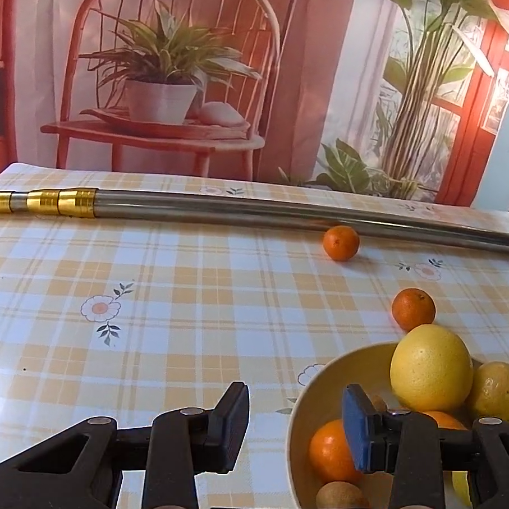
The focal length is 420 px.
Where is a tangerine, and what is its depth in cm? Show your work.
Location: (339, 241)
Endpoints: (322, 243), (359, 243)
Apparent size = 359 - 322 = 37 px
Actual size ~ 3.6 cm
Distance from the camera = focal length * actual size / apparent size = 420 * 3.6 / 37 = 40.9 cm
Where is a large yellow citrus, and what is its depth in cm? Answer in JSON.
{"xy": [429, 363], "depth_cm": 24.1}
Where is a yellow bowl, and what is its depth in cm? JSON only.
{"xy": [367, 365], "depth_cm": 27.4}
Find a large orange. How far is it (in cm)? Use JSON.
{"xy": [329, 452], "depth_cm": 20.3}
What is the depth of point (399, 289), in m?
0.396
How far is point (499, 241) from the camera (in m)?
0.492
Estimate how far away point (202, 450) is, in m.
0.097
